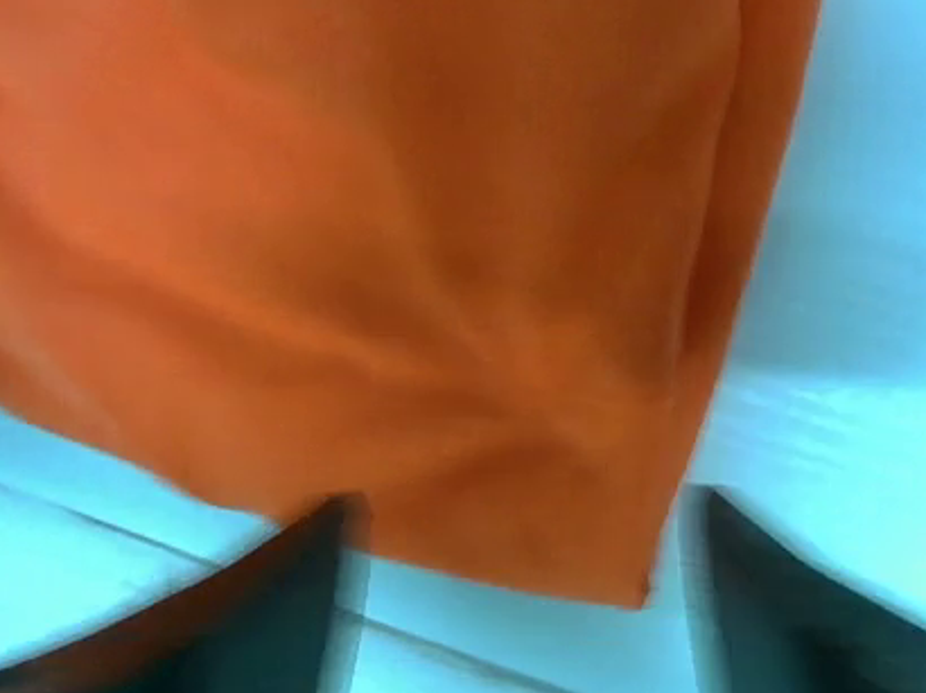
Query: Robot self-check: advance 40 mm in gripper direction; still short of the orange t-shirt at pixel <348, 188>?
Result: Yes
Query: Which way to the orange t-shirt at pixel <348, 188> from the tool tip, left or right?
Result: Left, no doubt.
